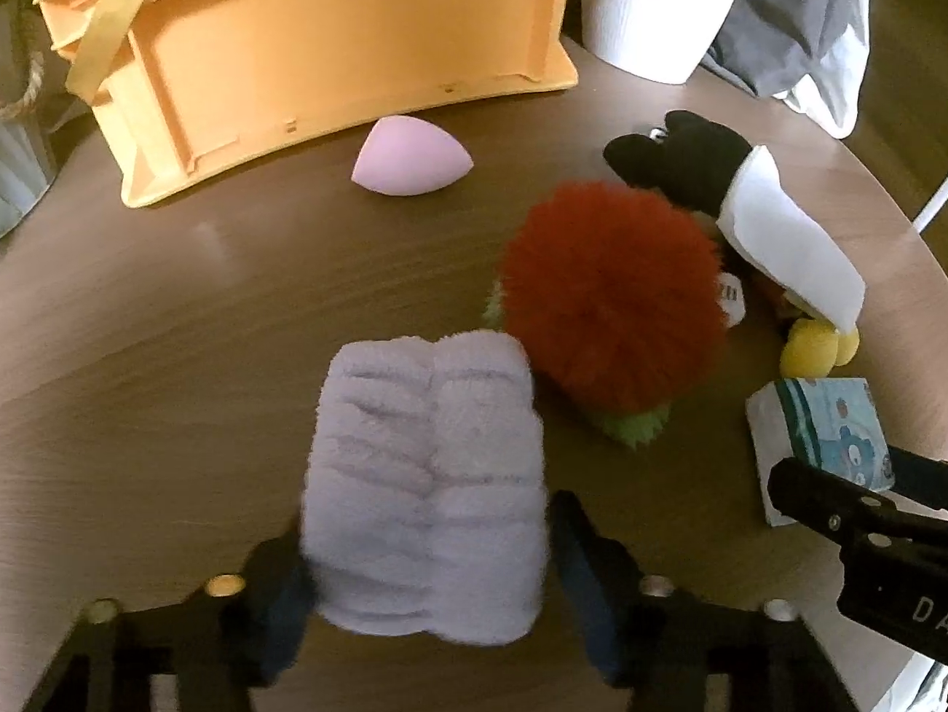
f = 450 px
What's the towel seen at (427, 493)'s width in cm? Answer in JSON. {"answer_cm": 5.2}
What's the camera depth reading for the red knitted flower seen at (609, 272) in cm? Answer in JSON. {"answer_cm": 10.7}
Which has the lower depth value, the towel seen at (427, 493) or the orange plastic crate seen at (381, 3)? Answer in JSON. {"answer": "towel"}
